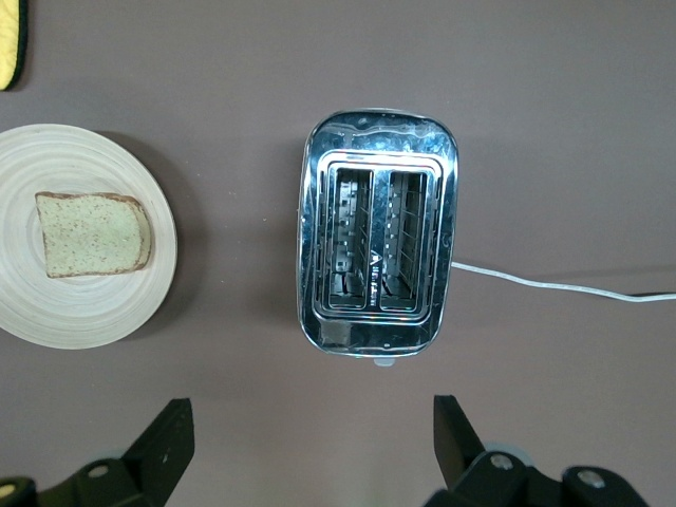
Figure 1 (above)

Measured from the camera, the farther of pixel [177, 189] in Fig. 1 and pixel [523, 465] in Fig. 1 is pixel [177, 189] in Fig. 1.
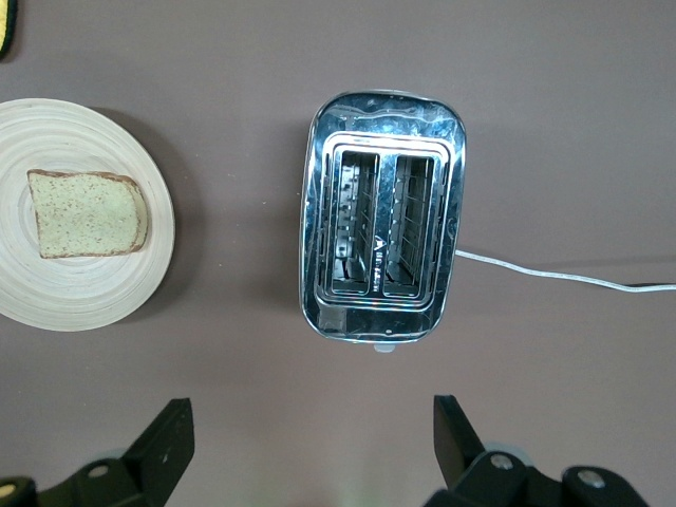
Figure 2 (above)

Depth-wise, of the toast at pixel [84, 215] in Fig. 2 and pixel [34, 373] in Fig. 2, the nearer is the toast at pixel [84, 215] in Fig. 2.
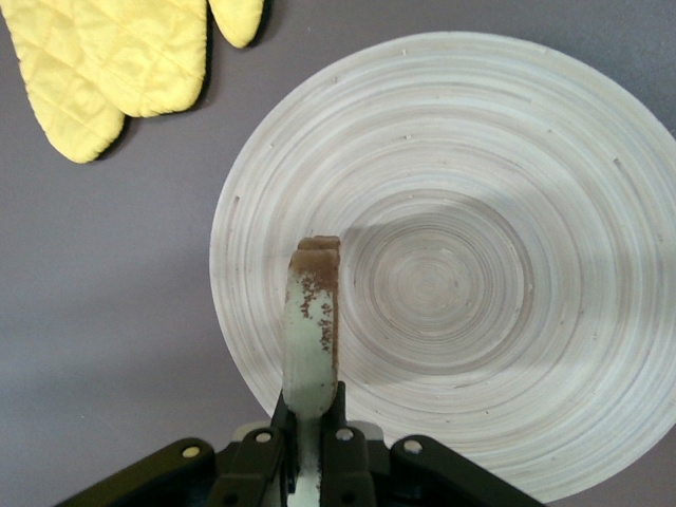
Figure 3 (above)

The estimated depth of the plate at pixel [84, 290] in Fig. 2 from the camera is 22.1 inches.
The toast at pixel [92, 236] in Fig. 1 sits 21.5 inches from the camera.
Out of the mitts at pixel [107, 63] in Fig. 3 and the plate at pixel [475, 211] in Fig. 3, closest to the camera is the plate.
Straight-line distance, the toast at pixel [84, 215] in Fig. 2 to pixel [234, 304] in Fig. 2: 9.0 inches.
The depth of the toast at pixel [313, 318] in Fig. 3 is 4.7 inches.
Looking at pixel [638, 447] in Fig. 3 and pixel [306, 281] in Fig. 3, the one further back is pixel [638, 447] in Fig. 3.
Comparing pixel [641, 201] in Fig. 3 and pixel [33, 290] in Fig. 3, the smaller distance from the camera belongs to pixel [641, 201] in Fig. 3.
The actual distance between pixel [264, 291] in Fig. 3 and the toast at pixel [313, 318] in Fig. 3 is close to 7.4 inches.
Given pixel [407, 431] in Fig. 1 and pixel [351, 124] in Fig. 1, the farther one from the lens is pixel [407, 431] in Fig. 1.
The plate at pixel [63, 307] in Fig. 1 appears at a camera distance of 22.5 inches.
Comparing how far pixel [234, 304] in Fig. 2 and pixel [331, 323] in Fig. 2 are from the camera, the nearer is pixel [331, 323] in Fig. 2.
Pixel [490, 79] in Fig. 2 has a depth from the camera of 21.3 inches.
